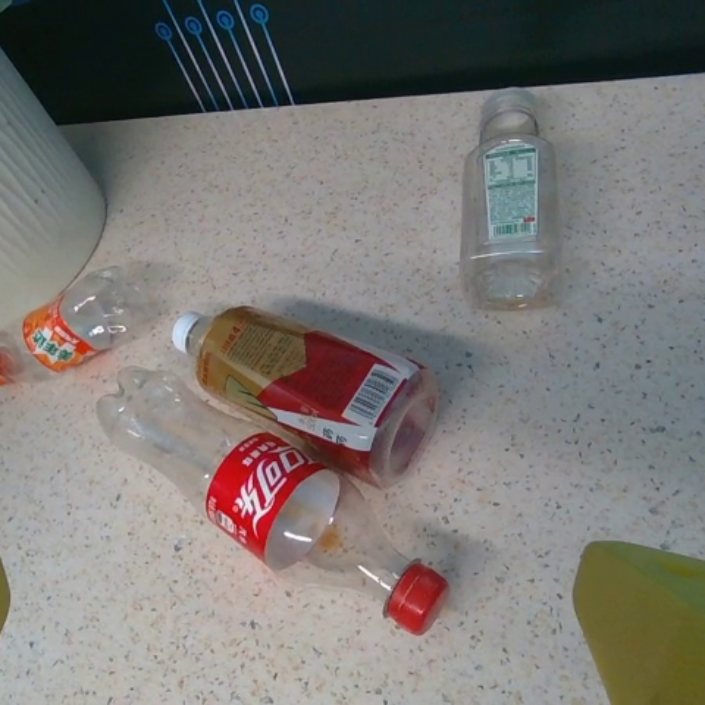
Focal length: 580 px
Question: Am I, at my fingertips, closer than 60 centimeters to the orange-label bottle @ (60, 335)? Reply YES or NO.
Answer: YES

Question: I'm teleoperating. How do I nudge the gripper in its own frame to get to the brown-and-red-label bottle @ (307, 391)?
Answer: right by 1.3 centimeters, down by 8.2 centimeters, forward by 20.4 centimeters

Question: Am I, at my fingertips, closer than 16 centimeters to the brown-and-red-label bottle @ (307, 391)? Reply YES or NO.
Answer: NO

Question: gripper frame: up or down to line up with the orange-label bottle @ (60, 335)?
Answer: down

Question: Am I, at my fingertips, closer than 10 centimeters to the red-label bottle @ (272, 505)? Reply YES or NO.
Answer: NO

